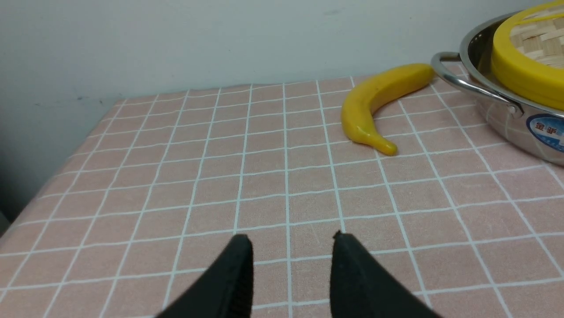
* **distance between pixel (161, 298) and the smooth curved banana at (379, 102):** 322 millimetres
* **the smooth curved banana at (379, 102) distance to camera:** 478 millimetres
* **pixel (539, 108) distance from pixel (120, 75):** 553 millimetres
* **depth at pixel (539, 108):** 323 millimetres
